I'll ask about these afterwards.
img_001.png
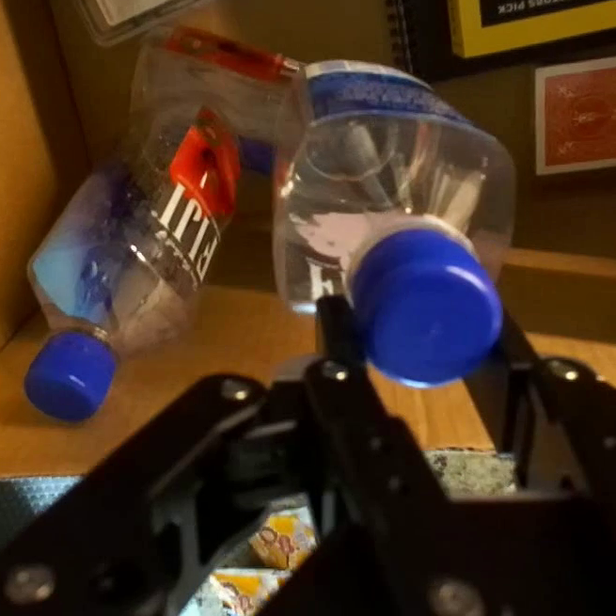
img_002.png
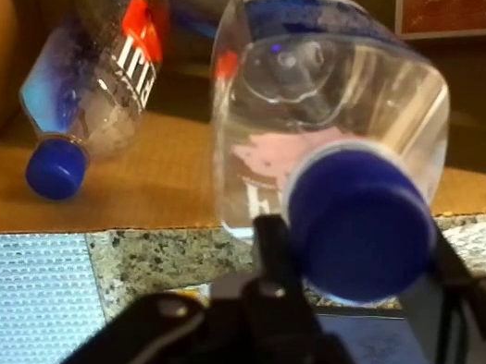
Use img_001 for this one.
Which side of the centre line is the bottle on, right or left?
left
